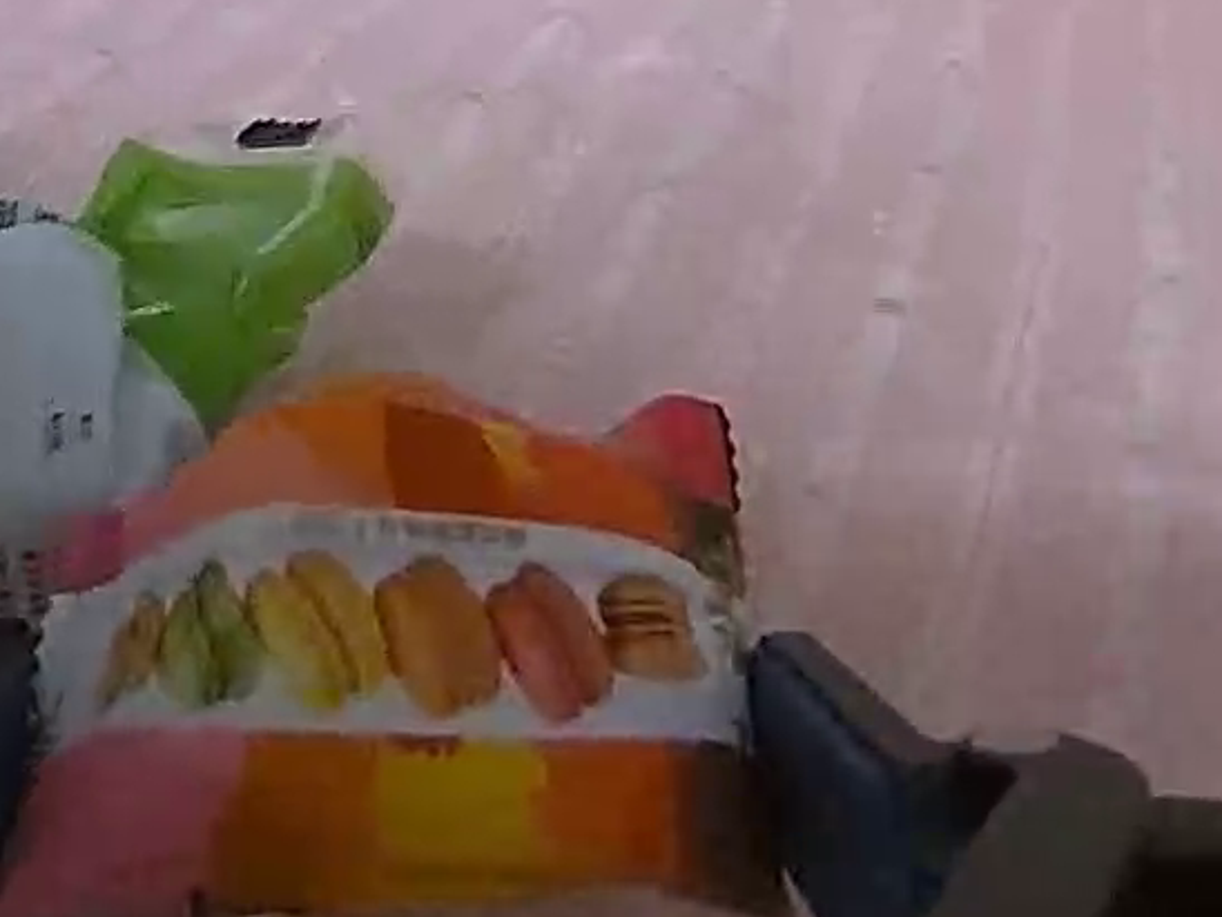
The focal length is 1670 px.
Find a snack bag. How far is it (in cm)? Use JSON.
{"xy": [404, 650], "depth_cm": 11.8}
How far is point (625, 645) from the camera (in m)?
0.123
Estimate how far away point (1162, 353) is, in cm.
24.5
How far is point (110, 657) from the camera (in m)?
0.121
